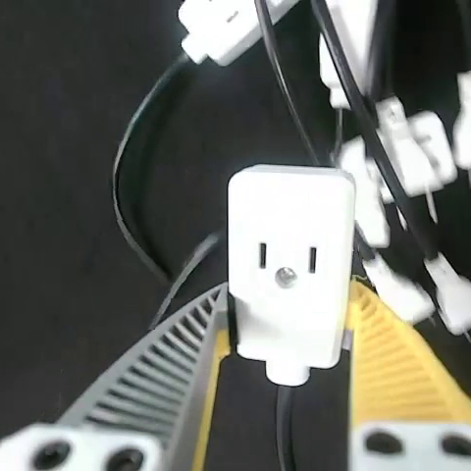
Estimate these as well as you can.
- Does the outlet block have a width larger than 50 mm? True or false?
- False.
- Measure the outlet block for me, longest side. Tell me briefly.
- It's 64 mm long.
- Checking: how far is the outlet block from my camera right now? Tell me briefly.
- Approximately 117 mm.
